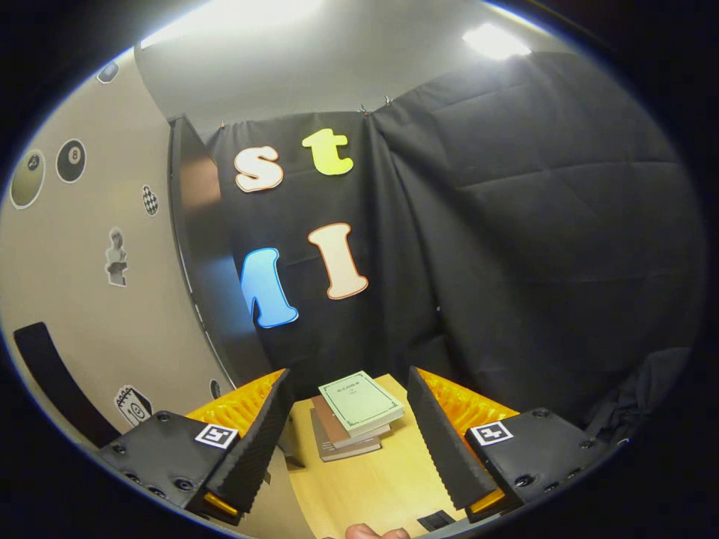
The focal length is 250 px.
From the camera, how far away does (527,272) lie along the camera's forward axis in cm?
55.9

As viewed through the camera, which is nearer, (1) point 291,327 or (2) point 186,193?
(2) point 186,193

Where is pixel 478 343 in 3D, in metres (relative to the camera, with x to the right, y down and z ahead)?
(0.400, 0.275, 0.694)

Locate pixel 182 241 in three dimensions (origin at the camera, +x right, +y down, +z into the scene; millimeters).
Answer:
(-261, -50, 281)

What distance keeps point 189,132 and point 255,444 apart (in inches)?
21.48

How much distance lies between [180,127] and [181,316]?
37.5 centimetres

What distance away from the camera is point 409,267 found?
2.958ft

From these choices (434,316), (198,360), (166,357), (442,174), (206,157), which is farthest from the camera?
(434,316)

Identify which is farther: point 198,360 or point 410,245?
point 410,245

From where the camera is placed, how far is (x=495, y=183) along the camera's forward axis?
23.42 inches

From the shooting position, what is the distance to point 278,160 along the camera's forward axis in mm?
832

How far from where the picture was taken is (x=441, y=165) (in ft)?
2.379

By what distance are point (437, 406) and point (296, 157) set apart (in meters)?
1.020

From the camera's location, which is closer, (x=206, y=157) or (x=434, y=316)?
(x=206, y=157)

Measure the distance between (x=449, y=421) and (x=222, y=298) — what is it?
436 millimetres

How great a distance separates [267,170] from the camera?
81.0 centimetres

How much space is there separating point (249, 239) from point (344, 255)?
0.360 metres

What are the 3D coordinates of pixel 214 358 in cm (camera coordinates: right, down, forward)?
(-22.2, 15.6, 29.4)

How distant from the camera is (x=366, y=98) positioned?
99.7 cm

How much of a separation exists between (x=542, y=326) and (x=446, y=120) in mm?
830

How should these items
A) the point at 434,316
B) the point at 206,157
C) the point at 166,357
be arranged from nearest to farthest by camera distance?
1. the point at 166,357
2. the point at 206,157
3. the point at 434,316

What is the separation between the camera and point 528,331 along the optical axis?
559mm

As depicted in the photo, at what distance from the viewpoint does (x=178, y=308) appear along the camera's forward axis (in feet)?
0.800
